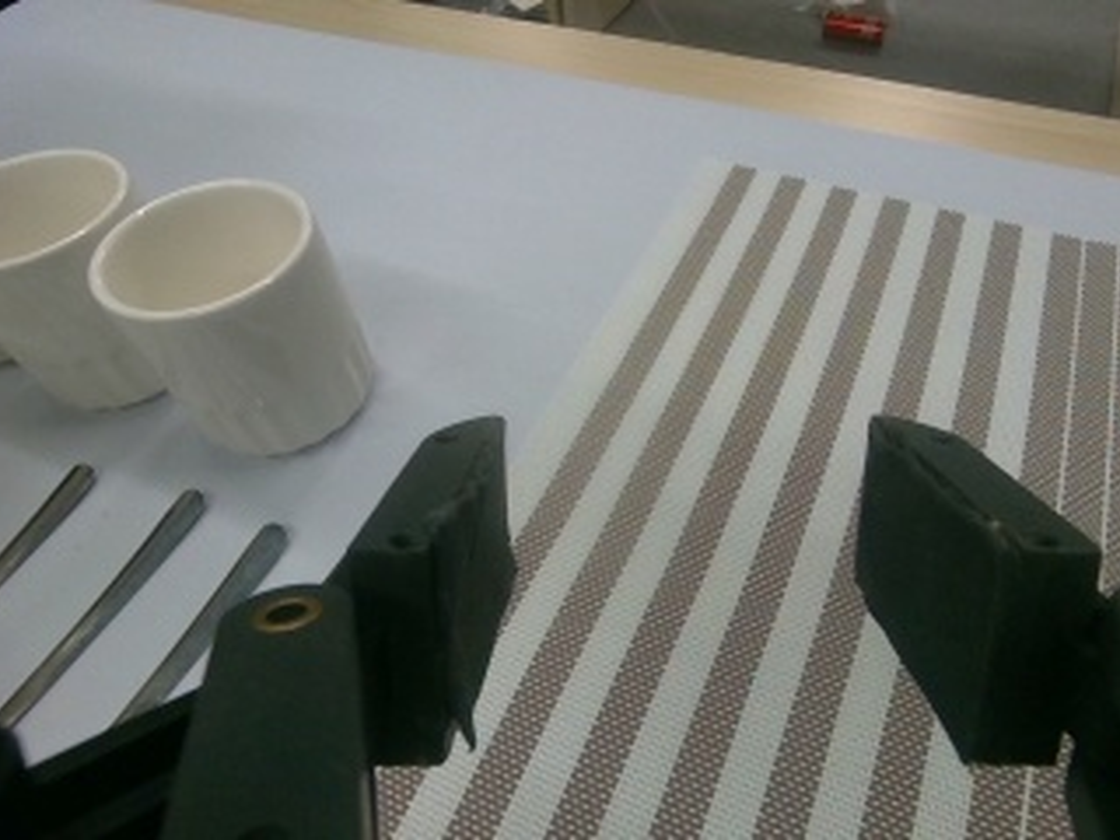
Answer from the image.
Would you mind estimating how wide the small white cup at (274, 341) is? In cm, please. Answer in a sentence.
I'd say 5.5 cm.
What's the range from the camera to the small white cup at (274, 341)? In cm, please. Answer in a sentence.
The small white cup at (274, 341) sits about 21.8 cm away.
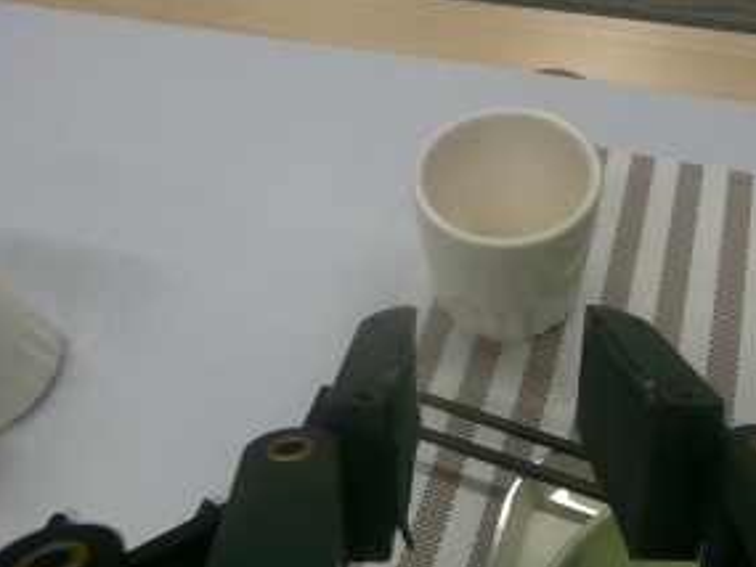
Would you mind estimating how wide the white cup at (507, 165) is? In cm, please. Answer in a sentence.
I'd say 5.6 cm.
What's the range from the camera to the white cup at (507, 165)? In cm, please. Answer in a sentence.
The white cup at (507, 165) sits about 22.3 cm away.
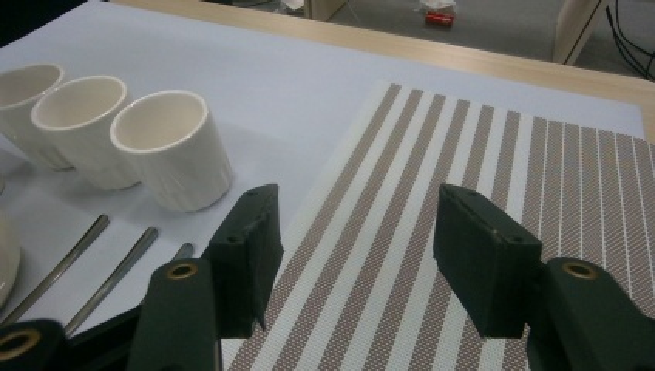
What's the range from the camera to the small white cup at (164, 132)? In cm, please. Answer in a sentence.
The small white cup at (164, 132) sits about 25.1 cm away.
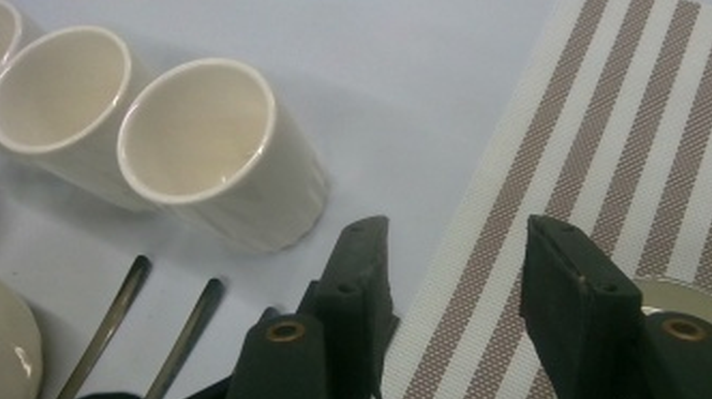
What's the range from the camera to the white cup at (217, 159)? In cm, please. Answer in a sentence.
The white cup at (217, 159) sits about 22.3 cm away.
